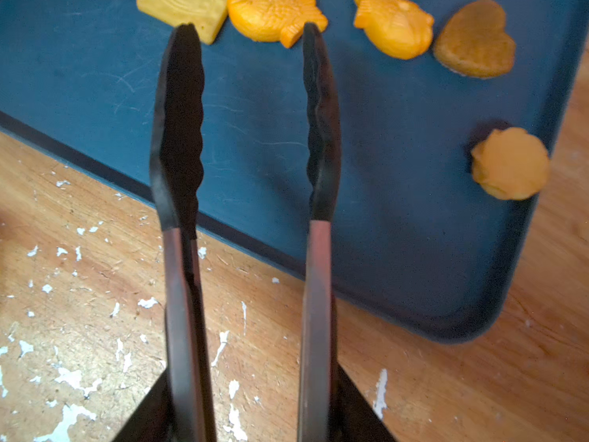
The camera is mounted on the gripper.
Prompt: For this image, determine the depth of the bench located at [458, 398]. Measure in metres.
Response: Estimated at 0.184 metres.

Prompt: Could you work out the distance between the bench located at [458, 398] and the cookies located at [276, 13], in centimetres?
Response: Roughly 25.4 centimetres.

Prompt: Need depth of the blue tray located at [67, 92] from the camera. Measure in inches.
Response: 6.1 inches from the camera.

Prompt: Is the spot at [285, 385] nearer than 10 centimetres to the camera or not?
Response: no

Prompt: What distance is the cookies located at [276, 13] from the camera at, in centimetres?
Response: Approximately 17.0 centimetres.

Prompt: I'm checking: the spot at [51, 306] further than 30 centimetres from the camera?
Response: no

